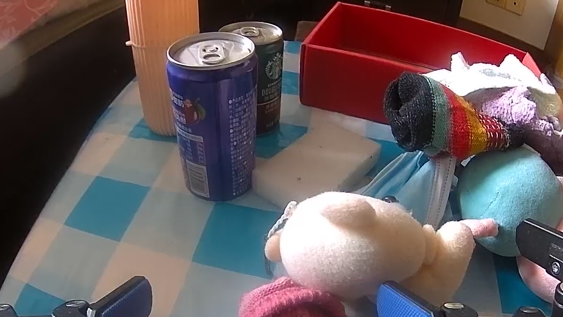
With y measured upward from the image's bottom edge, which of the light blue face mask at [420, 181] or the striped knit sock at [425, 115] comes first when sorting by y descending? -> The striped knit sock
In pixel coordinates with the origin at the top-left and y increasing downward, which has the smaller y value: the striped knit sock at [425, 115] or the light blue face mask? -> The striped knit sock
